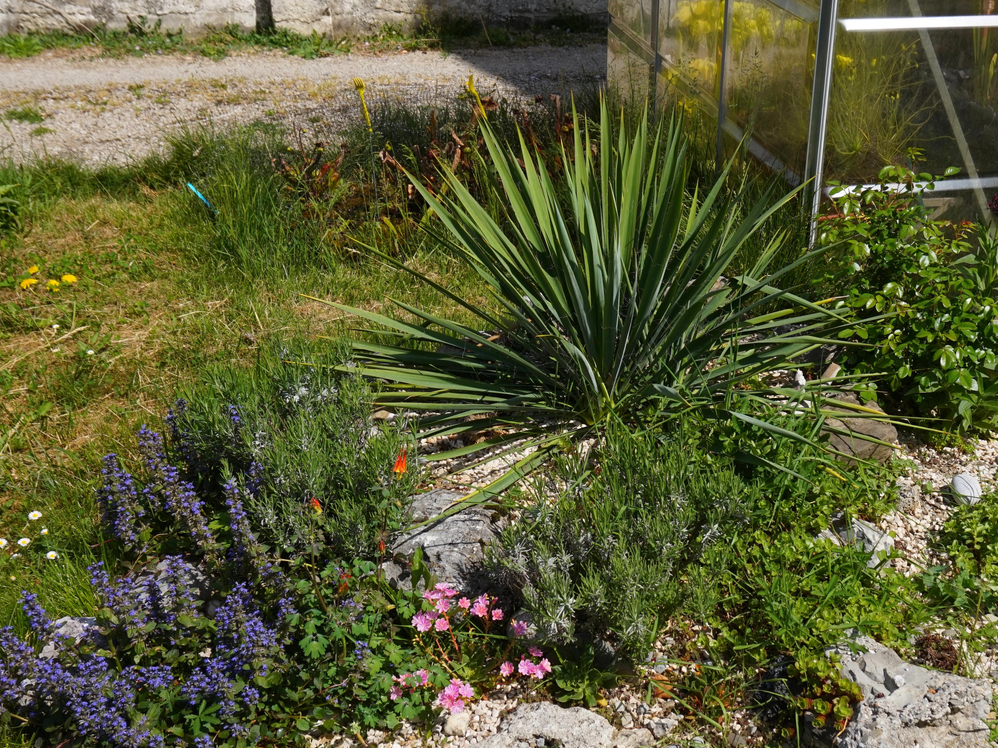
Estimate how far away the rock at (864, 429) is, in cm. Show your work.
Edge pixels: (822, 430), (896, 430)
Physical size ≈ 14.5 cm
Apparent size = 896 - 822 = 74 px
Focal length ≈ 1280 px
Depth = focal length · physical size / apparent size = 1280 · 14.5 / 74 = 250.8 cm
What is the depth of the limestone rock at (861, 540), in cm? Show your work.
Edge pixels: (841, 520), (886, 558)
Physical size ≈ 10.4 cm
Apparent size = √((886 - 841)² + (558 - 520)²) = 59 px
Depth = focal length · physical size / apparent size = 1280 · 10.4 / 59 = 225.6 cm
